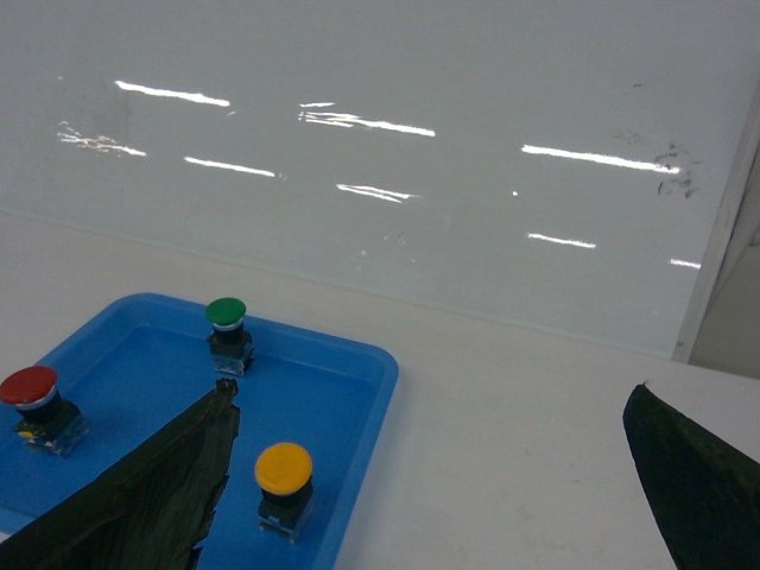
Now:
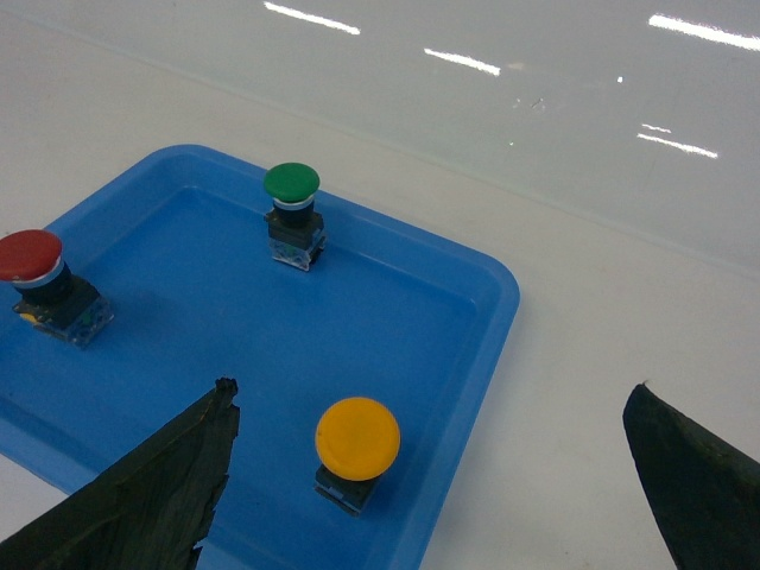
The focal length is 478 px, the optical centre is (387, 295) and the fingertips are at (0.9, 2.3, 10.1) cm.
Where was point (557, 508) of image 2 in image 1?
[438, 513]
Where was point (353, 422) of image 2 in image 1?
[279, 457]
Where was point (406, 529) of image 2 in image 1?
[326, 535]
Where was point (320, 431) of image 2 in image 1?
[257, 467]
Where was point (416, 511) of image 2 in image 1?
[332, 522]
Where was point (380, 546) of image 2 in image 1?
[310, 556]
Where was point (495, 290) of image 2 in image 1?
[382, 369]
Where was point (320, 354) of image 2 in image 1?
[256, 434]
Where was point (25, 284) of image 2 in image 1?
[27, 406]
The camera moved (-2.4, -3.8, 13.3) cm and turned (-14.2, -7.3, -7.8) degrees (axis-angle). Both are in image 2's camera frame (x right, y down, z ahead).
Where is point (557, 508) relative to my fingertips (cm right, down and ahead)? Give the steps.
In image 1: (438, 513)
Lens distortion: small
Corrected for the turn = (438, 513) rotated by (14.2, 7.3, 7.8) degrees = (474, 393)
Parallax in y = 393 - 508 = -115 px
Pixels from centre = 393 - 295 = 98 px
Depth = (focal length * move down - pixels from centre * move ahead) / parallax = (478 * (-3.8) - 98 * 13.3) / (-115) = (-1816.4 - 1303.4) / (-115) = -3119.8 / (-115) = 27.1 cm
Right of the camera = (x - centre x) * depth / focal length = (557 - 387) * 27.1 / 478 = 9.6 cm
Down from the camera = (y - centre y) * depth / focal length = (508 - 295) * 27.1 / 478 = 12.1 cm
Offset = (right, down, depth) - fingertips = (9.6, 12.1, 27.1) - (0.9, 2.3, 10.1) = (8.7, 9.8, 17.0) cm
If I closed now, would that point be between the fingertips? no
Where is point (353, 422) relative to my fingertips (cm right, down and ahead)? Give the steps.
In image 1: (279, 457)
Lens distortion: small
Corrected for the turn = (279, 457) rotated by (14.2, 7.3, 7.8) degrees = (333, 320)
Parallax in y = 320 - 422 = -102 px
Pixels from centre = 320 - 295 = 25 px
Depth = (focal length * move down - pixels from centre * move ahead) / parallax = (478 * (-3.8) - 25 * 13.3) / (-102) = (-1816.4 - 332.5) / (-102) = -2148.9 / (-102) = 21.1 cm
Right of the camera = (x - centre x) * depth / focal length = (353 - 387) * 21.1 / 478 = -1.5 cm
Down from the camera = (y - centre y) * depth / focal length = (422 - 295) * 21.1 / 478 = 5.6 cm
Offset = (right, down, depth) - fingertips = (-1.5, 5.6, 21.1) - (0.9, 2.3, 10.1) = (-2.4, 3.3, 11.0) cm
If I closed now, would that point be between the fingertips? no
